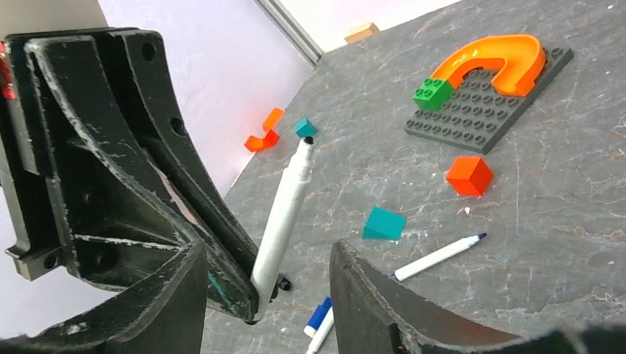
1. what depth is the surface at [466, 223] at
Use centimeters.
The depth is 38.7cm.
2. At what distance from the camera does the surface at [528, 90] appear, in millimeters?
It's 429mm away.
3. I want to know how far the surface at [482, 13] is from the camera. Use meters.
Roughly 0.603m from the viewpoint.
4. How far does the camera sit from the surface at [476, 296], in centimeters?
Estimated at 33.4cm.
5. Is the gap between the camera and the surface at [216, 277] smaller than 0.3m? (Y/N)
Y
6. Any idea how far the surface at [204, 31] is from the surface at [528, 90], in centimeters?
Just about 64.2cm.
